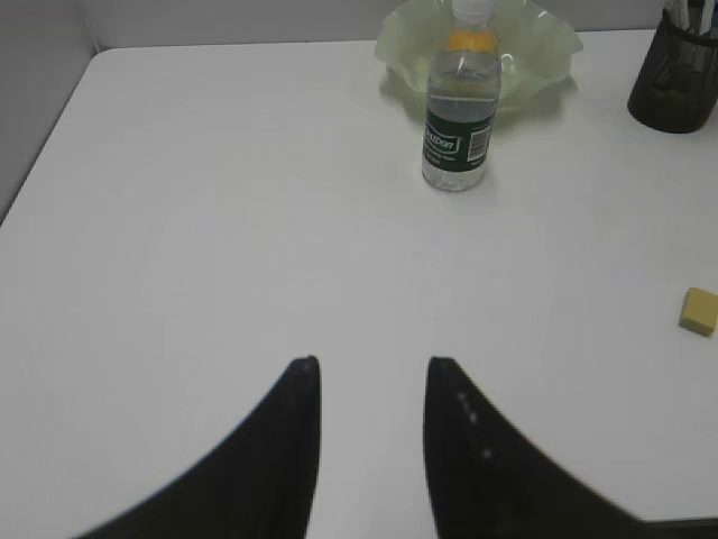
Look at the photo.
Is the yellow eraser located at (699,317) to your left, gripper-wise? (yes/no)
No
Tell me the sideways offset of the bottle located at (465,79) relative to the end effector. [mm]
Just about 77mm right.
In the approach direction, what's the distance between the fingertips and the yellow eraser located at (699,317) in mm?
About 256mm, forward only.
